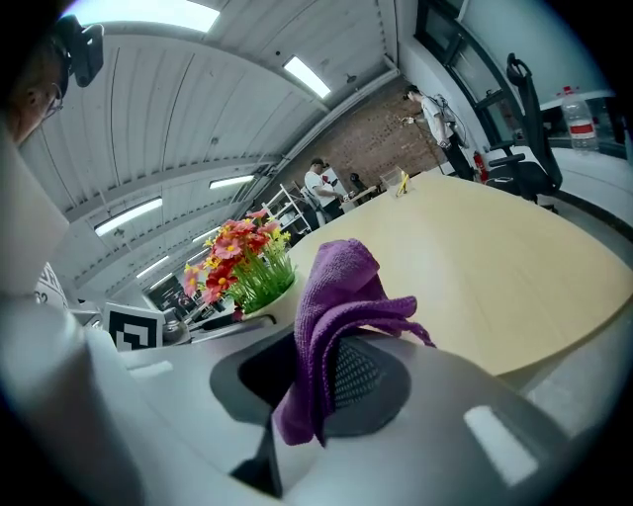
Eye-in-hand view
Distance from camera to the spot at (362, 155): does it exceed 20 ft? no
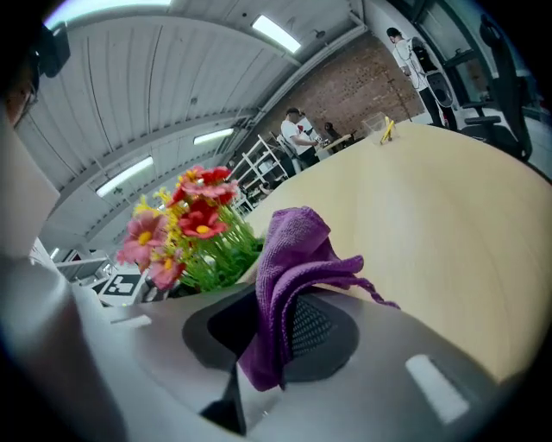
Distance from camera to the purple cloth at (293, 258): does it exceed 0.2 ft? yes
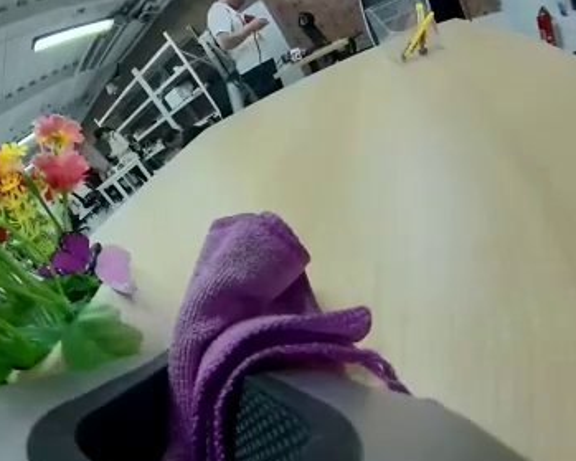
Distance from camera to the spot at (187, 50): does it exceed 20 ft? no
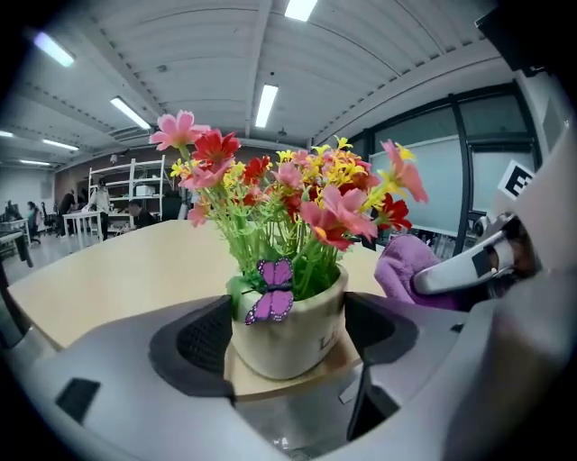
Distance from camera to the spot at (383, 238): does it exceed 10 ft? no
